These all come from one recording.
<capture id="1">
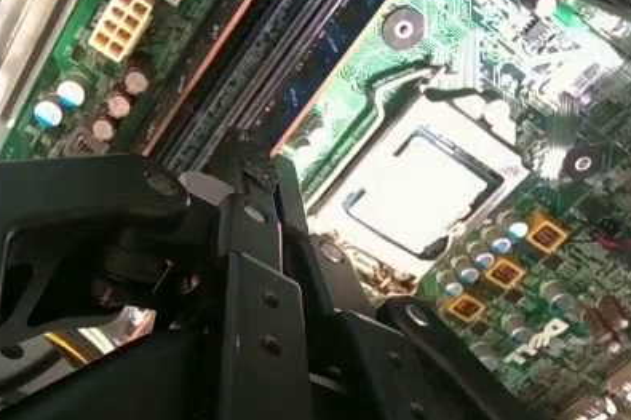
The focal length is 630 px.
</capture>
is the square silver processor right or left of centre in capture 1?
right
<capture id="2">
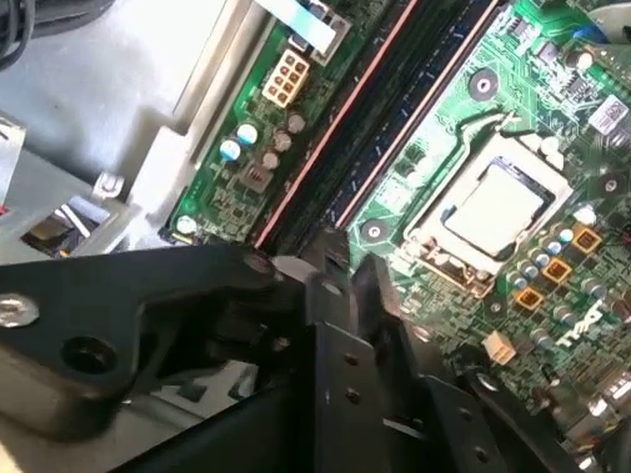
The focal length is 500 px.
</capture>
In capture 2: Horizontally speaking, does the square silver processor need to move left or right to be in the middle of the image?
left
